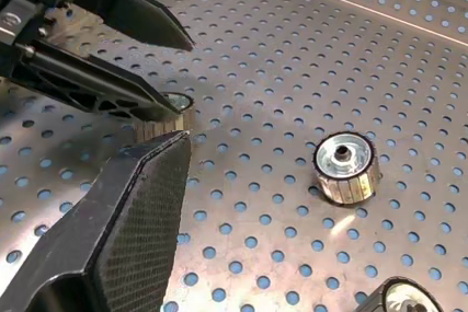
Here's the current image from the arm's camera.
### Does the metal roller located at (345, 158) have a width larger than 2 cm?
Yes.

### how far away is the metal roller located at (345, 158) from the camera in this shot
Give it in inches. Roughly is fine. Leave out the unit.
9

